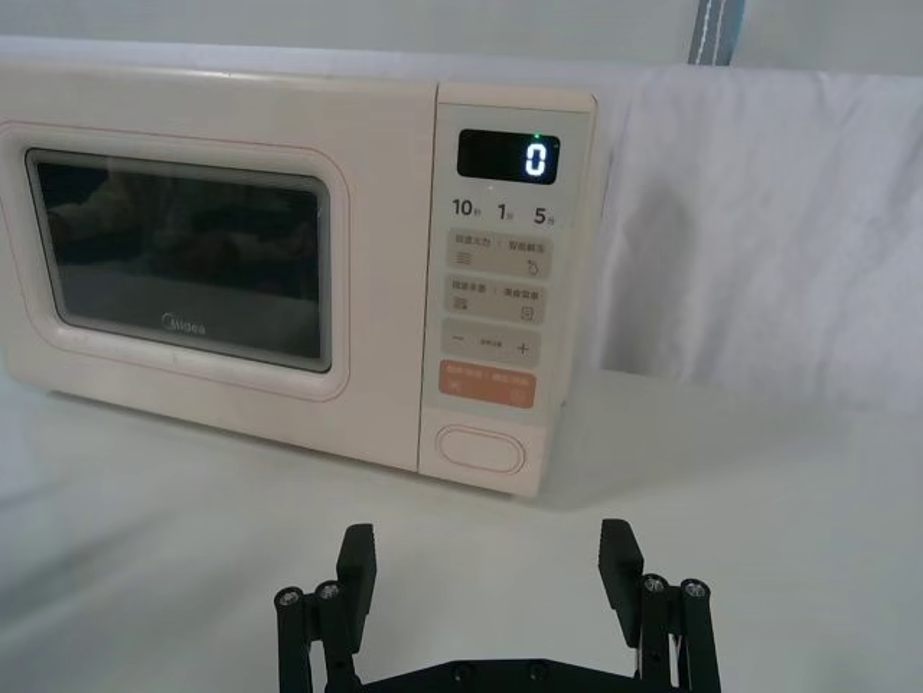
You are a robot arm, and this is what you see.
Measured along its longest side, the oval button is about 6 cm.
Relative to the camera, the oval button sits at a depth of 36 cm.
